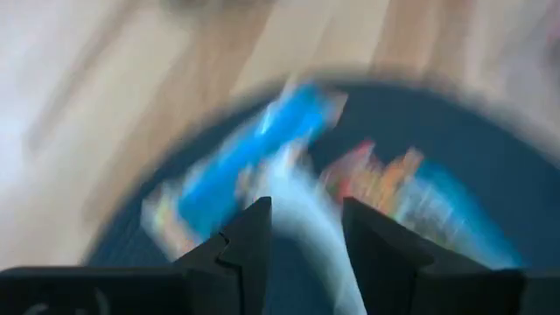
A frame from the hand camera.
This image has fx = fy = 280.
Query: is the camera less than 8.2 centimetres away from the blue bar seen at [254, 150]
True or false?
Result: false
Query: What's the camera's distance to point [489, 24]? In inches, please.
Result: 10.1
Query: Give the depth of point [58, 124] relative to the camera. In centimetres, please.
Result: 17.8
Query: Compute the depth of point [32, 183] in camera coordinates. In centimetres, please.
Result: 16.5
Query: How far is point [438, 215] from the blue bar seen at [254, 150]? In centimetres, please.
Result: 11.9
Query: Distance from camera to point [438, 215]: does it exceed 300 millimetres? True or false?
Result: false
